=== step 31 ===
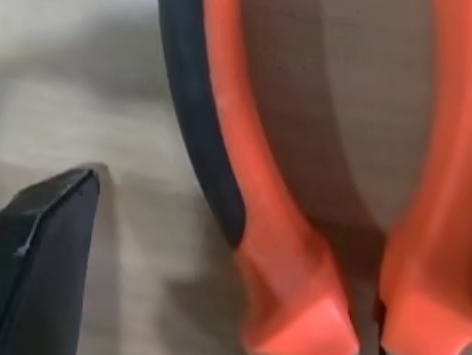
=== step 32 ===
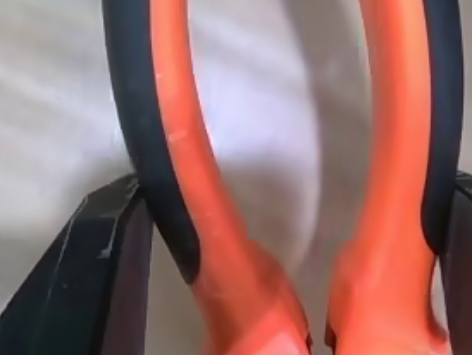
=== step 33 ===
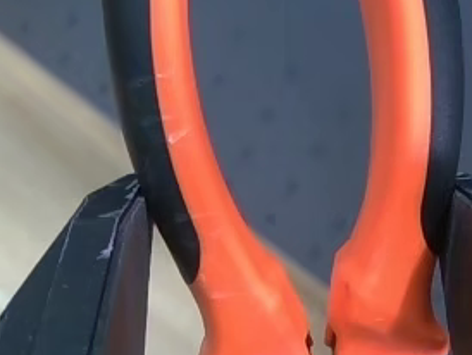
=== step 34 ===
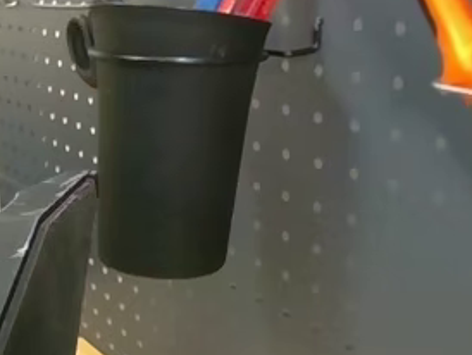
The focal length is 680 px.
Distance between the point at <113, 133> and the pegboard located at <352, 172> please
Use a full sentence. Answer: As the crow flies, the point at <113, 133> to the pegboard located at <352, 172> is 11.7 centimeters.
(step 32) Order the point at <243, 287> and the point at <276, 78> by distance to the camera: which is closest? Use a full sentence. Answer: The nearer to the camera, of the point at <243, 287> and the point at <276, 78>, is the point at <243, 287>.
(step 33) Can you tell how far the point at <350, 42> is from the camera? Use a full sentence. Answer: The camera sees the point at <350, 42> at a depth of 22.1 centimeters.
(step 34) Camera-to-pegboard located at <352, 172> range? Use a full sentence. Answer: As far as I can tell, the pegboard located at <352, 172> is 33.5 centimeters from the camera.
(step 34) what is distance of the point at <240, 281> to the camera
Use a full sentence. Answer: The depth of the point at <240, 281> is 42.4 centimeters.
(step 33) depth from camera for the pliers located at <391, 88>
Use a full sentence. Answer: The range from the camera to the pliers located at <391, 88> is 9.9 centimeters.
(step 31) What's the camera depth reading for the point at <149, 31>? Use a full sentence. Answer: The depth of the point at <149, 31> is 12.7 centimeters.
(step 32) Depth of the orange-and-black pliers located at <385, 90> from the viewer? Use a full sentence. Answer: The picture puts the orange-and-black pliers located at <385, 90> at a depth of 10.1 centimeters.
